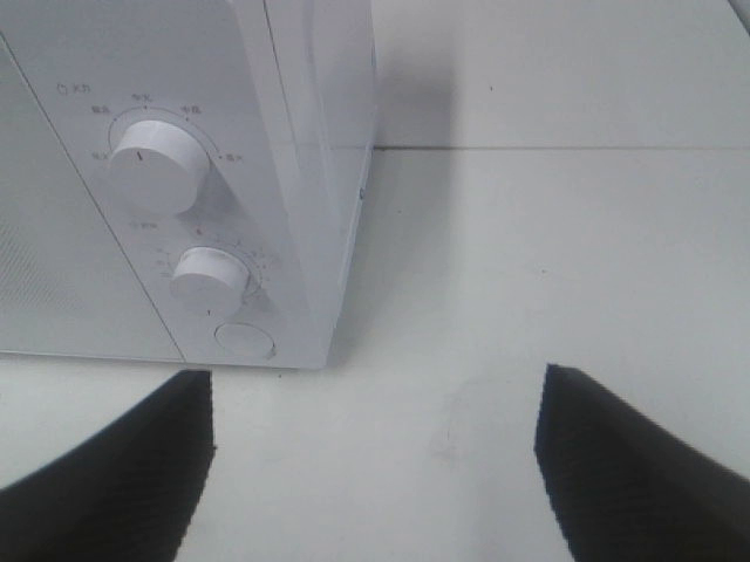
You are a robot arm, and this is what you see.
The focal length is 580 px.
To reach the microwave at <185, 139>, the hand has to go left.
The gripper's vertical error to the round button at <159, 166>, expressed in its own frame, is 2.2 centimeters up.
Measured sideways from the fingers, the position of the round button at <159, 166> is 8.5 centimeters to the left.
